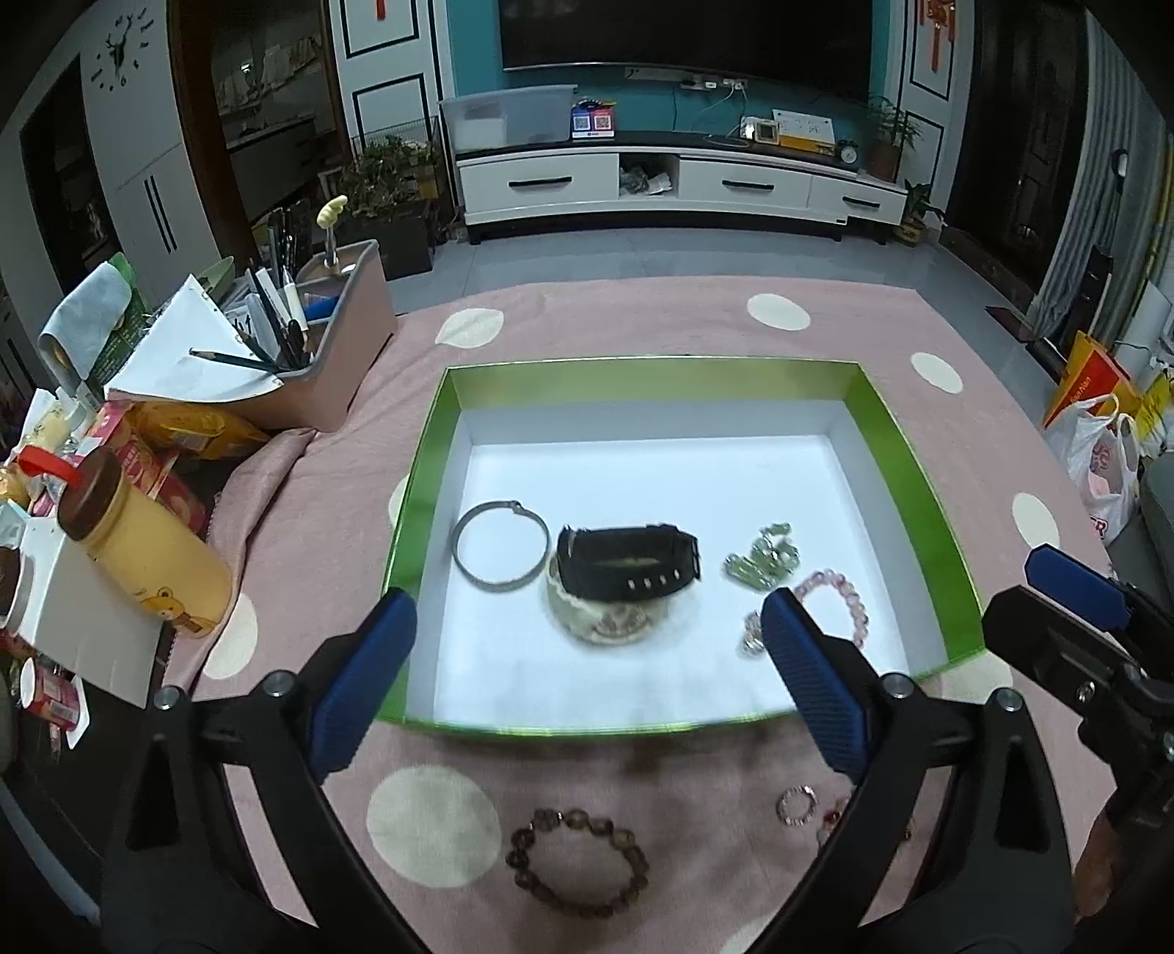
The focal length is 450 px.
> If you stood in front of the camera looking at it, would the green-walled box at <910, 470> be on your right?
no
> Where would the pen holder at <330, 345> land, top or bottom, once the image is given a quarter-turn clockwise?
top
> Would someone who claims the green-walled box at <910, 470> lies left of the image centre be mistaken?
yes
